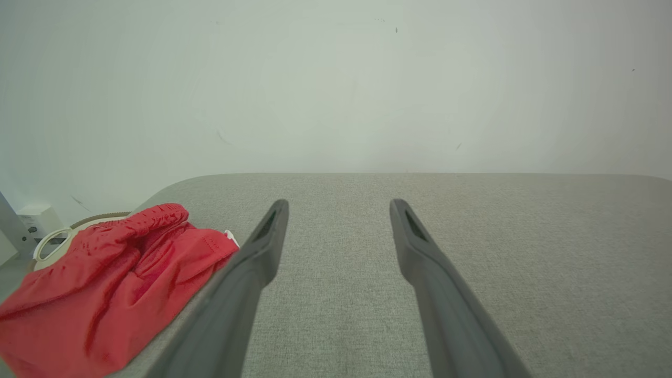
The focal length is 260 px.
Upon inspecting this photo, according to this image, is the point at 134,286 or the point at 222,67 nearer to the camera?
the point at 134,286

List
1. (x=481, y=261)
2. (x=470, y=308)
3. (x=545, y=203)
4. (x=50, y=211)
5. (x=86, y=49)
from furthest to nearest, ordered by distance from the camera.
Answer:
(x=50, y=211) → (x=86, y=49) → (x=545, y=203) → (x=481, y=261) → (x=470, y=308)

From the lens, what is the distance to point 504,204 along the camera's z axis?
35.1cm

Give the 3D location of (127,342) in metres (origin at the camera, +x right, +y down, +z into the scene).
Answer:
(-0.150, 0.118, 0.178)

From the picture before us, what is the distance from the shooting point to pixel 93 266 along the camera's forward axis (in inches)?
8.07

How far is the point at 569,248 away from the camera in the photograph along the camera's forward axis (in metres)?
0.27

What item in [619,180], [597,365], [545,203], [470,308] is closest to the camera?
[470,308]

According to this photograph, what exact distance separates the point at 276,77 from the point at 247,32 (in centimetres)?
9.7

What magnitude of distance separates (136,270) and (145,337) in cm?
6.4

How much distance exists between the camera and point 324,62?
521mm

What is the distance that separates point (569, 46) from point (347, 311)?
0.67 m

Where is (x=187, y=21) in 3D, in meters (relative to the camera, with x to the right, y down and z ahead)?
(-0.283, -0.309, 0.487)

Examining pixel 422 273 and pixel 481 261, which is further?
pixel 481 261

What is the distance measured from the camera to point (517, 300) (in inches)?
8.59

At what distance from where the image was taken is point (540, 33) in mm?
490

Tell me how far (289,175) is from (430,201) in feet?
0.78

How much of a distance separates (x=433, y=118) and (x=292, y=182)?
35.4 centimetres

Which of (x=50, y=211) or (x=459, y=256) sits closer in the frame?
(x=459, y=256)

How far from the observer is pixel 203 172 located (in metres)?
0.63

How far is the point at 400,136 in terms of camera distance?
0.59m

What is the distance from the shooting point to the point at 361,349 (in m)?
0.19

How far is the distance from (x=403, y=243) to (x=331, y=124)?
1.685 ft

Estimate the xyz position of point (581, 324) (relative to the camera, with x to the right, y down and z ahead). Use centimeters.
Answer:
(20.3, 11.8, 19.6)
